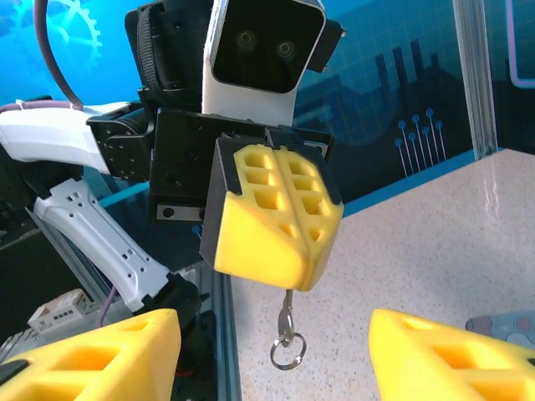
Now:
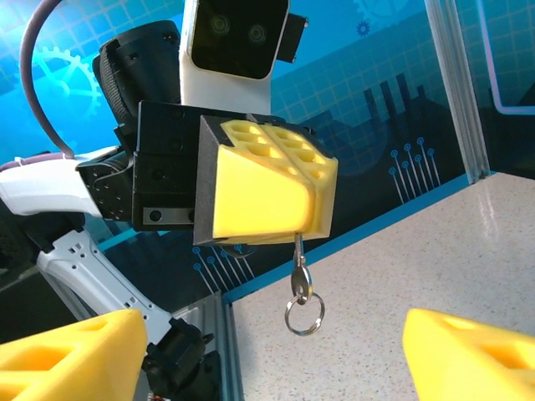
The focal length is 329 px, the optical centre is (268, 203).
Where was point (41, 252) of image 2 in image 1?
[38, 198]
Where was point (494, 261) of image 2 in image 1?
[495, 233]
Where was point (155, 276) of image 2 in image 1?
[154, 237]
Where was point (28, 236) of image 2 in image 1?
[25, 182]
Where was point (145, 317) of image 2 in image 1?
[142, 268]
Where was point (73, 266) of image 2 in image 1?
[71, 215]
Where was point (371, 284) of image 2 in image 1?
[370, 252]
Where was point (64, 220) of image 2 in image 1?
[63, 168]
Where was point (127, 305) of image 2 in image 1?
[124, 256]
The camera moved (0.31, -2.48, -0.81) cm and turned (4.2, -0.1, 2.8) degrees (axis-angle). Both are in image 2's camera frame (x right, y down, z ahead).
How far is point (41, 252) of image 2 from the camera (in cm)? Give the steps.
Same point in image 1: (38, 198)
Lens distortion: small
With the camera's turn undone = (38, 198) rotated by (-4.2, 0.1, -2.8) degrees = (39, 233)
Disparity in y = 233 - 252 = -19 px
Pixels from centre = 233 - 203 = 30 px
Depth = (focal length * move down - pixels from centre * move ahead) / disparity = (329 * (-2.48) - 30 * (-0.81)) / (-19) = (-815.92 - (-24.3)) / (-19) = -791.62 / (-19) = 41.7 cm
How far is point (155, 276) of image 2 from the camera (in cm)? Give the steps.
Same point in image 1: (154, 237)
Lens distortion: small
With the camera's turn undone = (154, 237) rotated by (-4.2, 0.1, -2.8) degrees = (156, 267)
Disparity in y = 267 - 276 = -9 px, too small to triangulate
Depth ≈ 78.6 cm
